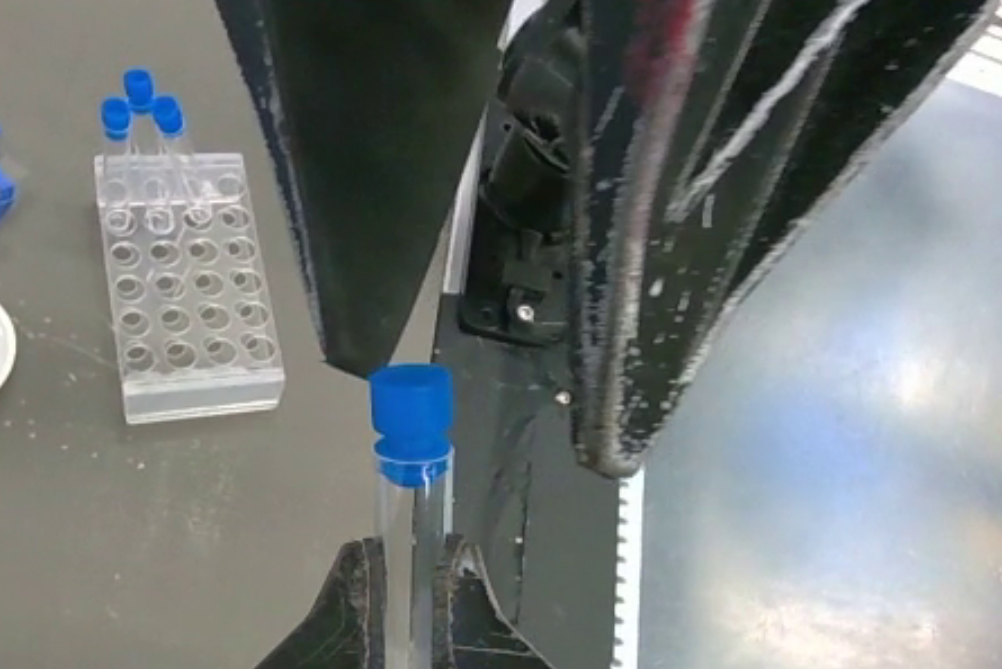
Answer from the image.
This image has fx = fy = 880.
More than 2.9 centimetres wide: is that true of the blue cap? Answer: no
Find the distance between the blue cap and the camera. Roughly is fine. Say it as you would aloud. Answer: thirteen centimetres
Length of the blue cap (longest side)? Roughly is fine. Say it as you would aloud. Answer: two centimetres
